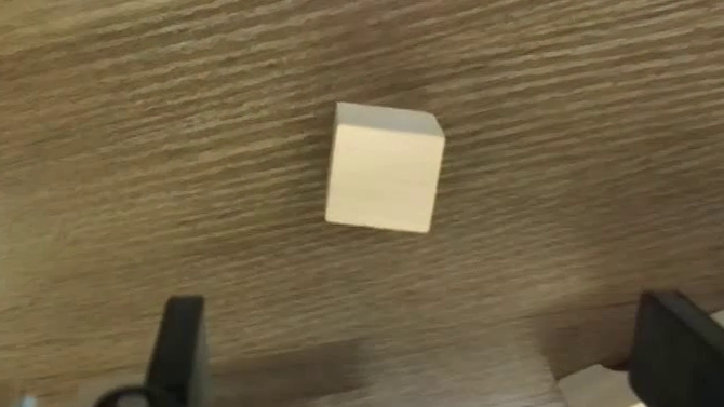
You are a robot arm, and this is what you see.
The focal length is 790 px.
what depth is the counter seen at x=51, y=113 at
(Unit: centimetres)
25.0 centimeters.

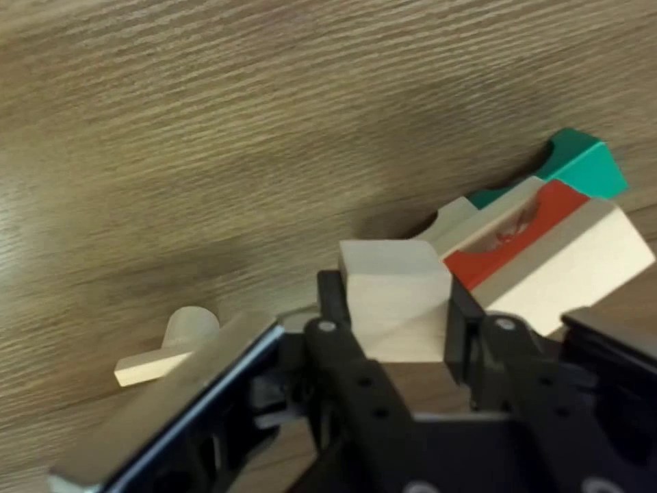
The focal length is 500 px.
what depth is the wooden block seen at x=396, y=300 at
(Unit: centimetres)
14.6 centimeters.

